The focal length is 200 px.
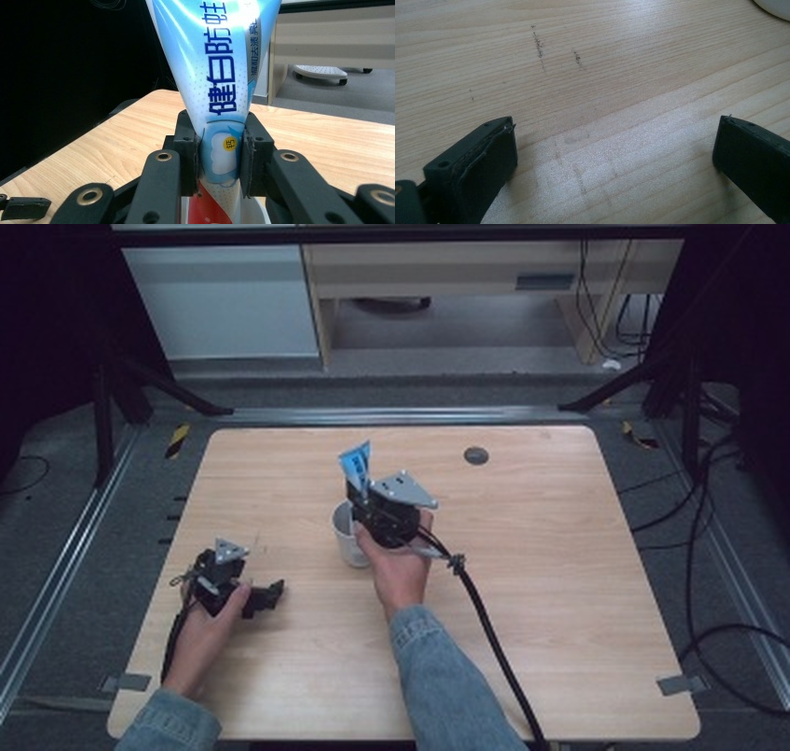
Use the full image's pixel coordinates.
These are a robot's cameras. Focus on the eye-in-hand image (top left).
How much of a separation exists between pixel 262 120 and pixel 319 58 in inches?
45.07

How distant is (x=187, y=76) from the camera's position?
79mm

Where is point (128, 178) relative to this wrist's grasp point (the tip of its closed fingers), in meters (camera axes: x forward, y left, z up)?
(0.170, 0.104, -0.087)

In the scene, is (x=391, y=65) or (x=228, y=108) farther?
(x=391, y=65)

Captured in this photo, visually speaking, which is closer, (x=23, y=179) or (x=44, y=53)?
(x=23, y=179)

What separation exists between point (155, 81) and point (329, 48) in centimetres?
115.6

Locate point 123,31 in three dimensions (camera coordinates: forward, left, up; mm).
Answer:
(1393, 509, 556)

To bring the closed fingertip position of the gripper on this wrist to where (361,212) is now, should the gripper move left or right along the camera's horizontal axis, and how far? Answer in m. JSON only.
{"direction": "right", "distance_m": 0.037}

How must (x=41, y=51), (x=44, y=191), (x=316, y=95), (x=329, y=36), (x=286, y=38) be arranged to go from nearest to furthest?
(x=44, y=191)
(x=41, y=51)
(x=329, y=36)
(x=286, y=38)
(x=316, y=95)

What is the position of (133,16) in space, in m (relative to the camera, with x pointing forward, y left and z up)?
(1.421, 0.447, 0.673)

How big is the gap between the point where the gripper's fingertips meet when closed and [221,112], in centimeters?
3.3

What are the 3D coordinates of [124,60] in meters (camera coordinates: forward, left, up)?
(1.475, 0.531, 0.377)

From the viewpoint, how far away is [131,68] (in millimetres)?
1549

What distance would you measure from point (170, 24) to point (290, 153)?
65mm

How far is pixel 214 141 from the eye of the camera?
0.269 ft

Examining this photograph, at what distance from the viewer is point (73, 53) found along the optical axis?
1178 millimetres

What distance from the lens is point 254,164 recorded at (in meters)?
0.076

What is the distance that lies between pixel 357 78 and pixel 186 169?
219.4 centimetres

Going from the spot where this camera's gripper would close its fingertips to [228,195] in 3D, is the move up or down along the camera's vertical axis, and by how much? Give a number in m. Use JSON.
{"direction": "down", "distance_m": 0.030}

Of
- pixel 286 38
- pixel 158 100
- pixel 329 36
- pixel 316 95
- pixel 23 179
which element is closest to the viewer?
pixel 23 179

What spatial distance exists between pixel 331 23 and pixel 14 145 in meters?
1.831

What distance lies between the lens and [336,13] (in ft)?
3.563

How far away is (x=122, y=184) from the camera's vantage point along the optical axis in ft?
0.903

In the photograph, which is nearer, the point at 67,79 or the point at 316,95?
the point at 67,79

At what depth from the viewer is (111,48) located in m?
1.363

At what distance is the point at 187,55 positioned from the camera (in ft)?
0.252

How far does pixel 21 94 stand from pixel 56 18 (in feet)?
1.409
